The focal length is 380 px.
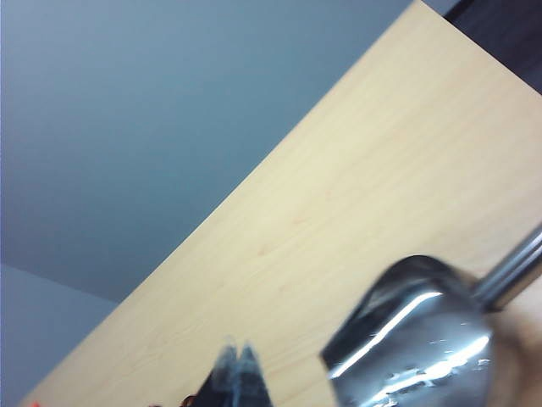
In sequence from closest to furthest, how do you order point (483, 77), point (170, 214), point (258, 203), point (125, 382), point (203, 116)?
point (483, 77), point (258, 203), point (125, 382), point (203, 116), point (170, 214)

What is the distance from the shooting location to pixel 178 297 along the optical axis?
2.202 feet

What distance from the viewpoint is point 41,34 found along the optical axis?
136.9cm

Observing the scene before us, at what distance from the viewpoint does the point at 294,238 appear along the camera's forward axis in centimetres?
48.2

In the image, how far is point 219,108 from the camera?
1643 millimetres

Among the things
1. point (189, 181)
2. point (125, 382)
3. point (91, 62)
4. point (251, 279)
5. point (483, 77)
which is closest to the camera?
point (483, 77)

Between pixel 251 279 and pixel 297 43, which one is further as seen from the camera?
pixel 297 43

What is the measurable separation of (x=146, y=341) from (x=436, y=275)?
0.582 metres

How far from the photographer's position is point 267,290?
47.6 cm

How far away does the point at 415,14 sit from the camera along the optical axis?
494mm

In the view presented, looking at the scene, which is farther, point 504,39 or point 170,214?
point 170,214

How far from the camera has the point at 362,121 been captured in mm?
481

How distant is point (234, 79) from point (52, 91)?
2.355ft

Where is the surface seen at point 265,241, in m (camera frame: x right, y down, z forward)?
(-0.014, 0.054, 0.532)

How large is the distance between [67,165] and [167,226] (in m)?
0.617

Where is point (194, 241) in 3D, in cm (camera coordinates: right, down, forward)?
(-15.5, 7.4, 73.4)

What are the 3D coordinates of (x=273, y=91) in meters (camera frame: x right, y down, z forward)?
(-0.008, -0.461, 1.613)

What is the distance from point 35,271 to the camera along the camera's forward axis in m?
2.442

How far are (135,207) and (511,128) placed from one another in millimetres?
2005

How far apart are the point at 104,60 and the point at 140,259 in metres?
1.361

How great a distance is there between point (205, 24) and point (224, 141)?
0.521m

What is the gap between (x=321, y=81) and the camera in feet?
5.261
